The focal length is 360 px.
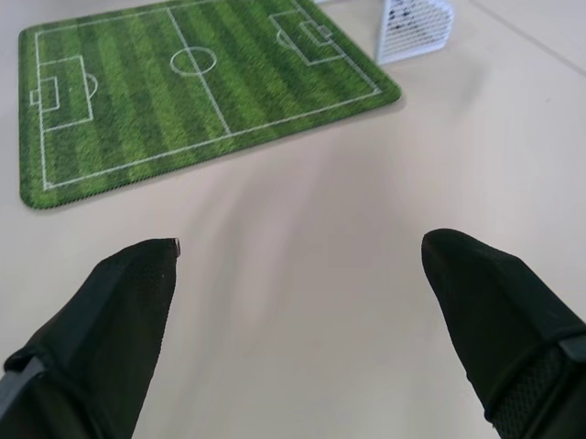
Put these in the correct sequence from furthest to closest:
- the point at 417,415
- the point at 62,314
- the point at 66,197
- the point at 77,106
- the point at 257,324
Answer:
the point at 77,106 → the point at 66,197 → the point at 257,324 → the point at 417,415 → the point at 62,314

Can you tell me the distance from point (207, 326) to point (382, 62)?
22.2cm

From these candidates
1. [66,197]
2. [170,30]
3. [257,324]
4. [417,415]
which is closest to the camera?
[417,415]

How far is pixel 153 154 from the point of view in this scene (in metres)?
0.21

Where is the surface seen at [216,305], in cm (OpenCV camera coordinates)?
(-3.1, 3.8, 15.9)

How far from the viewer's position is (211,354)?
0.475 feet

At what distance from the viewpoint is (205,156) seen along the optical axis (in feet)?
0.70

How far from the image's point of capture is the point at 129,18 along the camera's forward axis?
310mm

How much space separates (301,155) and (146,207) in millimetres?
91

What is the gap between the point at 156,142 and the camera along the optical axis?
0.721 feet

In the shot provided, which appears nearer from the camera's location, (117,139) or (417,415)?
(417,415)

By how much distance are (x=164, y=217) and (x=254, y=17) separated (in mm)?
213

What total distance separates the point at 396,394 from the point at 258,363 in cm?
5.3

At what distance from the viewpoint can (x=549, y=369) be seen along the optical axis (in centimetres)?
5.8

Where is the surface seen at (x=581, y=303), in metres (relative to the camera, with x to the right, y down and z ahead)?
(0.123, 0.035, 0.149)

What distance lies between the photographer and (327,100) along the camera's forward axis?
0.790 feet

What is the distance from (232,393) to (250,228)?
7.7cm

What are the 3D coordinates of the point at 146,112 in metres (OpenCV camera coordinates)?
(-0.093, -0.071, 0.237)

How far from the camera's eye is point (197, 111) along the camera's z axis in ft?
0.78

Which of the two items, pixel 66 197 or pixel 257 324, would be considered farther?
pixel 66 197

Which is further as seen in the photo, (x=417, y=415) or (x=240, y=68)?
(x=240, y=68)

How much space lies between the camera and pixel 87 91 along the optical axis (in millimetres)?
250

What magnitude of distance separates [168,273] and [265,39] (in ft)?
0.81
